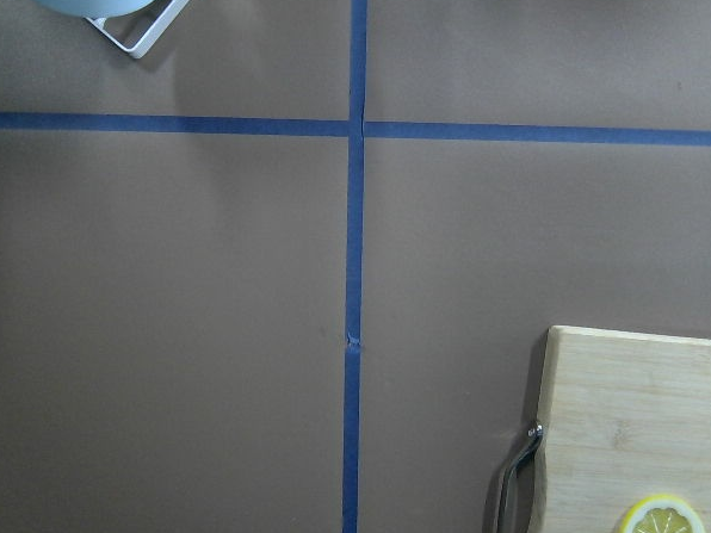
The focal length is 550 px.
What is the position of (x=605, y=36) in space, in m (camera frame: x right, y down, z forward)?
(0.158, -0.146, 0.354)

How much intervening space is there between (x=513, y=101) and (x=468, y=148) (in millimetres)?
41

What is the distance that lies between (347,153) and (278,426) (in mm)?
179

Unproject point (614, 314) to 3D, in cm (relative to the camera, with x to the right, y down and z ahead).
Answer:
(16.9, 3.1, 36.4)

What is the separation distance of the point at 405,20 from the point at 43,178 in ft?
0.797

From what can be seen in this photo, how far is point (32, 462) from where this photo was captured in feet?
1.137

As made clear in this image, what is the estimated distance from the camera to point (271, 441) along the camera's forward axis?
35.5cm

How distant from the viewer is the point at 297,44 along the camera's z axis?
1.125ft

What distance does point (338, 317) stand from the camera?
0.353 meters

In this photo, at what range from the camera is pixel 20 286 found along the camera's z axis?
34.1 centimetres

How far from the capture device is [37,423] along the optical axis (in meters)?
0.346

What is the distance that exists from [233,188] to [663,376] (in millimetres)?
296

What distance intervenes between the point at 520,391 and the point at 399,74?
0.714 ft

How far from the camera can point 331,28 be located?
1.127 ft

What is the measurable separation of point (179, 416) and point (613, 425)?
0.904 feet

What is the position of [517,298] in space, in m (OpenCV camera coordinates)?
(0.104, 0.021, 0.360)

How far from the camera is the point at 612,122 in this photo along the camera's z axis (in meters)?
0.357

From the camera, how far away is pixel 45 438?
346 mm
